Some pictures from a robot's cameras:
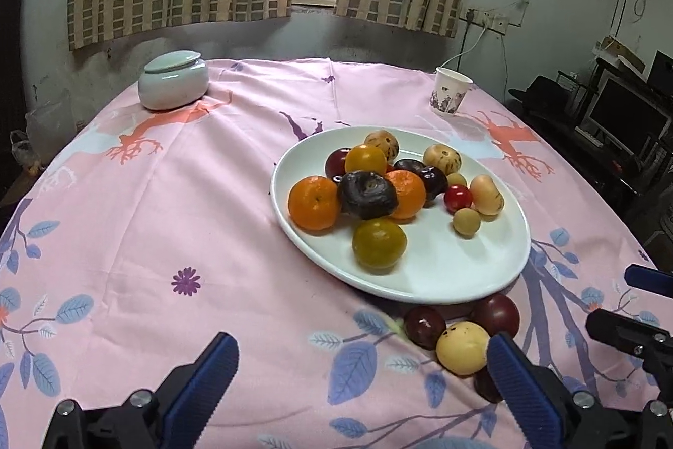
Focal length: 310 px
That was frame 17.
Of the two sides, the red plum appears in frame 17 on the right.
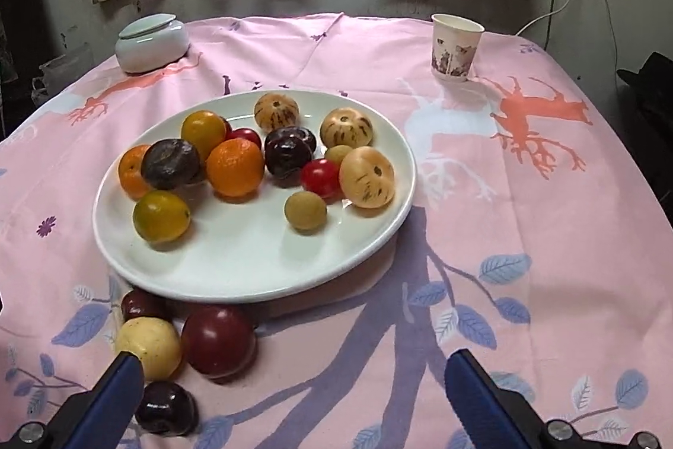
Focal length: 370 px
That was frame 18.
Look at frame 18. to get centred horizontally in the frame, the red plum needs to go right.
